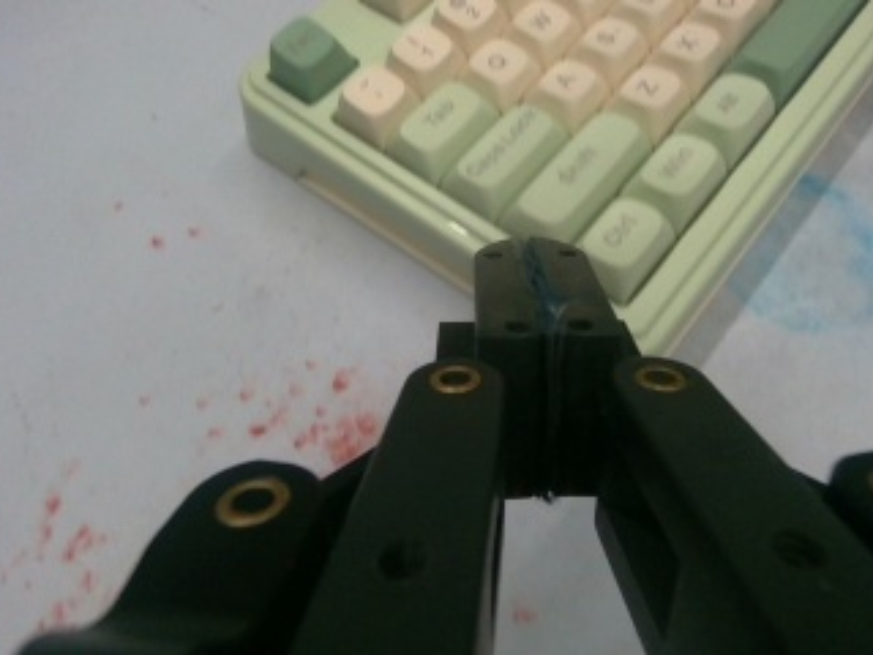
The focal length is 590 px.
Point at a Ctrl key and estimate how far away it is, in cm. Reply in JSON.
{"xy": [312, 61], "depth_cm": 15.8}
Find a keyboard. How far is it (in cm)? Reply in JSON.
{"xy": [612, 126], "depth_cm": 14.5}
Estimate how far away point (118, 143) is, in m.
0.208
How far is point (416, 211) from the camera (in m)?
0.149
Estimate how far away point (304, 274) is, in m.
0.174
